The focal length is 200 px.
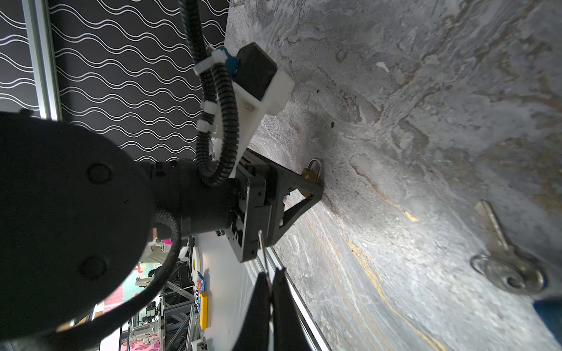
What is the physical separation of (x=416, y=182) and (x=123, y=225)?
16.6 cm

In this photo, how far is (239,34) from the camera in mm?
448

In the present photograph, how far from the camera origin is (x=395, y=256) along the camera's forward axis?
0.146 meters

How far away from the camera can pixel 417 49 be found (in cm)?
13.7

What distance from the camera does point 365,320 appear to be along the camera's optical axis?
16.5 cm

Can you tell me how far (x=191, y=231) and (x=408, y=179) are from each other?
16.0cm

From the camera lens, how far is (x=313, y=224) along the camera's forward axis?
22.3 cm

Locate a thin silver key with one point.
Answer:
[263,252]

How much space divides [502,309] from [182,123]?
0.713 m

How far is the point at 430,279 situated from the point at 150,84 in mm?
695

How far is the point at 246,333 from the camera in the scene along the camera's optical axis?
0.061 m

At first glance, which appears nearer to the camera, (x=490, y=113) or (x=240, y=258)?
(x=490, y=113)

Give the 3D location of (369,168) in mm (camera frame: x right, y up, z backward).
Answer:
(83, 2, -166)

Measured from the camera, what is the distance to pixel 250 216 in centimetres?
14.0

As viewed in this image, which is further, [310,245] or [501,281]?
[310,245]

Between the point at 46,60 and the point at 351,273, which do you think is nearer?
the point at 351,273

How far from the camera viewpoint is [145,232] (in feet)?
0.225

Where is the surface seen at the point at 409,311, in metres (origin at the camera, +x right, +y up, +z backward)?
(0.097, -0.092, -0.137)
